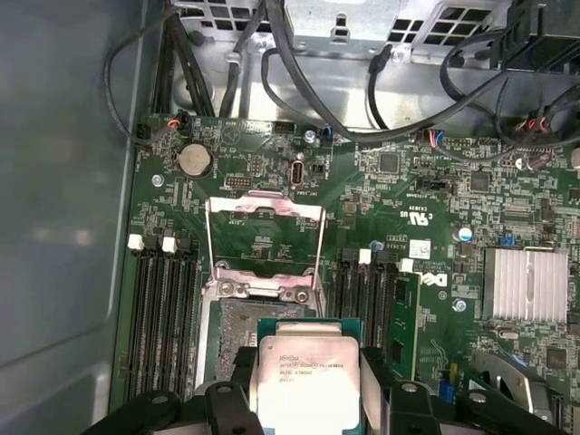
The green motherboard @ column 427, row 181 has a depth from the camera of 21.9 centimeters.
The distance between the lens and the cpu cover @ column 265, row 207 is 22.5 centimeters.
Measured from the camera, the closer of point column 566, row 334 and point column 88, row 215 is point column 88, row 215.
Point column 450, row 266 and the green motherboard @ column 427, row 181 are 5.5 centimeters apart.
